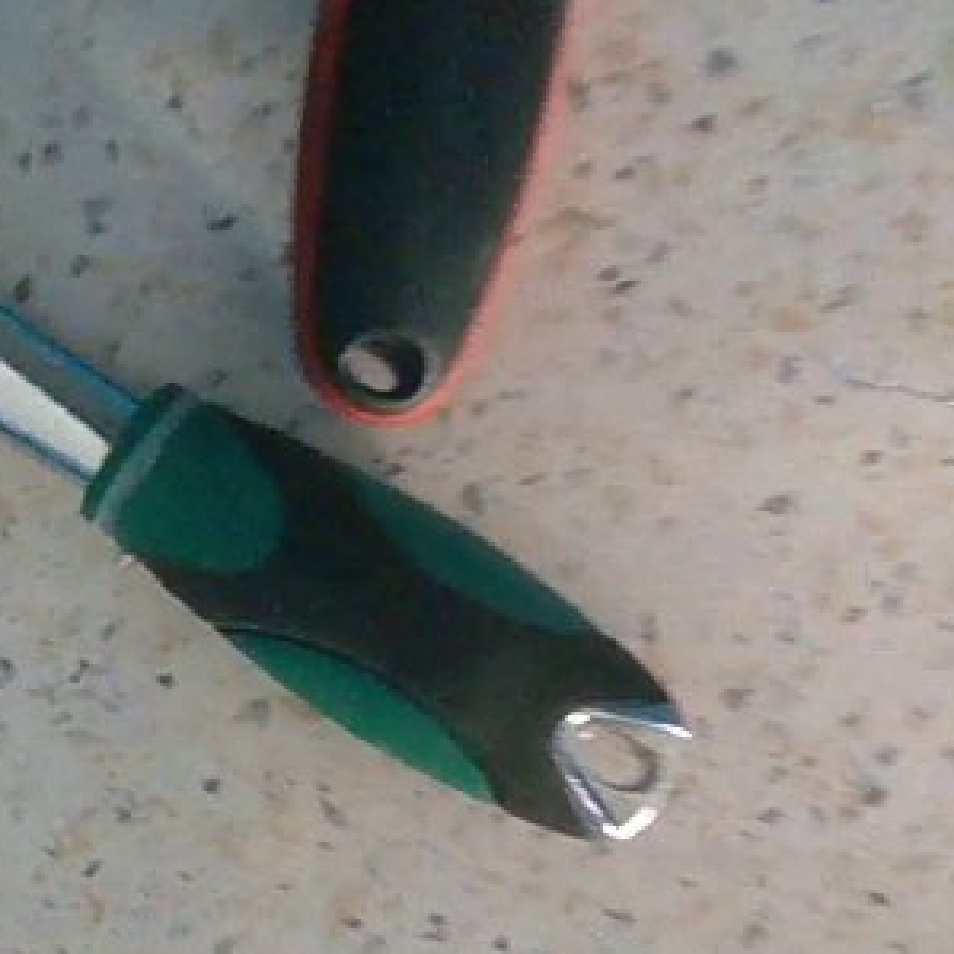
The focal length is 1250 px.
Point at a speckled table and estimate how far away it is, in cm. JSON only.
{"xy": [936, 448], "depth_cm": 15.1}
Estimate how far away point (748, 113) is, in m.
0.14
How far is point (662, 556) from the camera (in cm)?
14.5
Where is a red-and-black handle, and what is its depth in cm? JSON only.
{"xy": [432, 97], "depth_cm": 11.4}
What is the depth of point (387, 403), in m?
0.12
